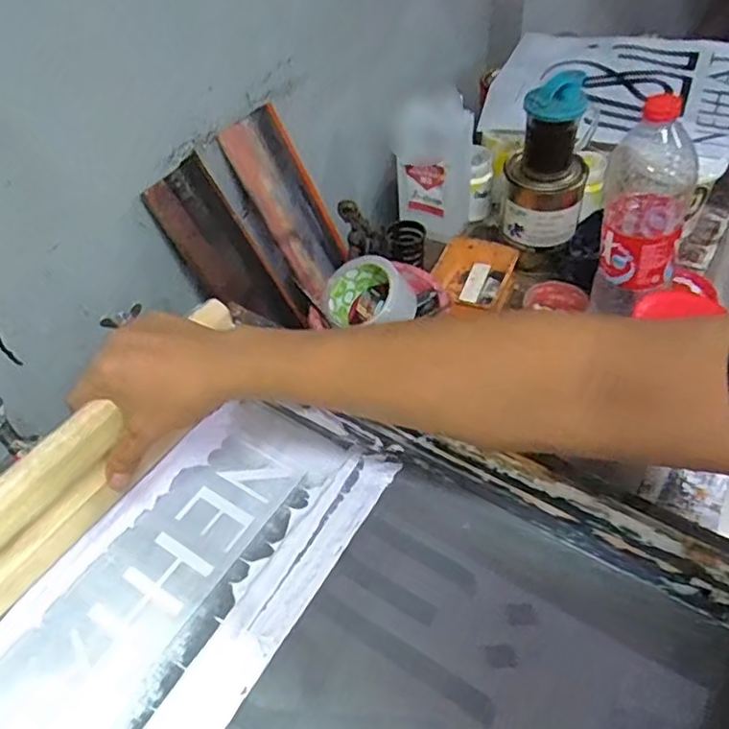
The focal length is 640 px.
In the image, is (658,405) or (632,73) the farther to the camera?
(632,73)

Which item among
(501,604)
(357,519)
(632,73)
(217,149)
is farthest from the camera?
(632,73)

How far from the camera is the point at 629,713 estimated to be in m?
0.410

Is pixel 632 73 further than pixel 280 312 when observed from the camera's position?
Yes

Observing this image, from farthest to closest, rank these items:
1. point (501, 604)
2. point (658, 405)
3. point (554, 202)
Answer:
point (554, 202) → point (501, 604) → point (658, 405)

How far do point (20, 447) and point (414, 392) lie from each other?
345 millimetres

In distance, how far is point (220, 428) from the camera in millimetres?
575

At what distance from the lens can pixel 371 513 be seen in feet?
1.671

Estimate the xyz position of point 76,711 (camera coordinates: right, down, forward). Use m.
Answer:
(-0.192, 0.232, 0.426)

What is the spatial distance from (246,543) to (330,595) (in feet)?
0.262

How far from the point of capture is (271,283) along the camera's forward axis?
2.564 feet

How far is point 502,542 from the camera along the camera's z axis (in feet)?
1.625

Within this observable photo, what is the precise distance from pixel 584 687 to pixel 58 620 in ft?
1.225

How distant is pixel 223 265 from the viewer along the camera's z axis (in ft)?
2.372

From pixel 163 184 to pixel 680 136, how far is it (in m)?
0.521

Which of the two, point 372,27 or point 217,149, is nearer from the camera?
point 217,149

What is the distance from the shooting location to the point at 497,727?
40.8cm

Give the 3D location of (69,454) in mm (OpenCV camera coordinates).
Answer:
(-199, 60, 430)

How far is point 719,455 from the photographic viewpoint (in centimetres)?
27.8

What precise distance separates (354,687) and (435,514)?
142 millimetres

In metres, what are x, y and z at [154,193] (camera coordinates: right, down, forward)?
(-0.219, -0.179, 0.668)

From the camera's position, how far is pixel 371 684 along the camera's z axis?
43.1 cm

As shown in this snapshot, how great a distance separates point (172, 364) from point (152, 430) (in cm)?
5.0
